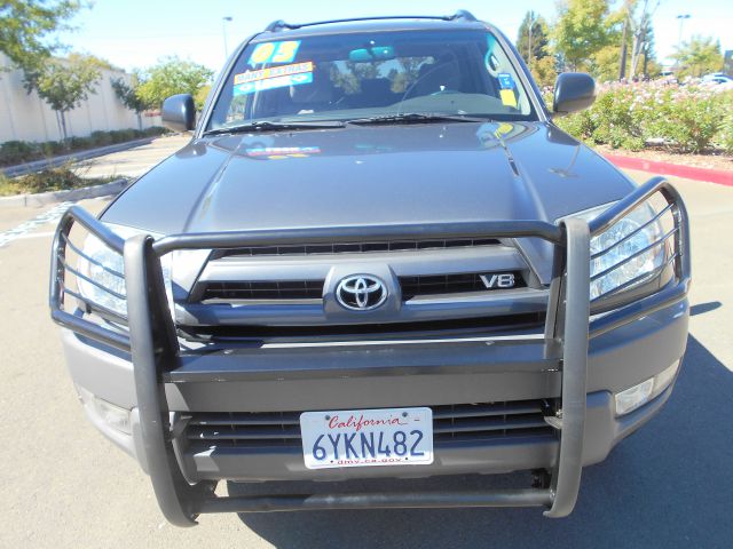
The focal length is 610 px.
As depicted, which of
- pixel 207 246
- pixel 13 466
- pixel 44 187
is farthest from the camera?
pixel 44 187

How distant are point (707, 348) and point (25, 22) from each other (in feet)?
42.3

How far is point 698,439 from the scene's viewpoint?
263 centimetres

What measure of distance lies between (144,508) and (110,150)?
28.7 m

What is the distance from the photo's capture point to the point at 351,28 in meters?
3.42

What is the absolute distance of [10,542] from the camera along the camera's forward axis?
221 cm

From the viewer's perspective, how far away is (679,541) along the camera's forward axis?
2068 millimetres

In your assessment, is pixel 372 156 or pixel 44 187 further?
pixel 44 187

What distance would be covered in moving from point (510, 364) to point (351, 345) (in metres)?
0.42

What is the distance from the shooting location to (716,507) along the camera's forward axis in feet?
7.27

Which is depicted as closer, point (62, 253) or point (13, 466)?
point (62, 253)

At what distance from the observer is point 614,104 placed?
477 inches

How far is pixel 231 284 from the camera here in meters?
1.75

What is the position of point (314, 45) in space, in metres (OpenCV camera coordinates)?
(-0.28, -1.24, 3.28)

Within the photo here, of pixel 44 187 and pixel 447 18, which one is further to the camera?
pixel 44 187

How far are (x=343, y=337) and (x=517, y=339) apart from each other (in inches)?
18.4

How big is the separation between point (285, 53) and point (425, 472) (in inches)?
95.7

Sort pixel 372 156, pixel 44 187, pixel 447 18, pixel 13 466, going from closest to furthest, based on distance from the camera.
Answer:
pixel 372 156 → pixel 13 466 → pixel 447 18 → pixel 44 187

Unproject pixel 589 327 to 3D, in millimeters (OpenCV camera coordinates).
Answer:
(574, 137, 1565)

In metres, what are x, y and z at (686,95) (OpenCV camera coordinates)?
(5.50, -3.08, 10.45)

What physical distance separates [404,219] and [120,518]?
161cm

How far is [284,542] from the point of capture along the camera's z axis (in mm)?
2166

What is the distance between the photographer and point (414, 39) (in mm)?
3264
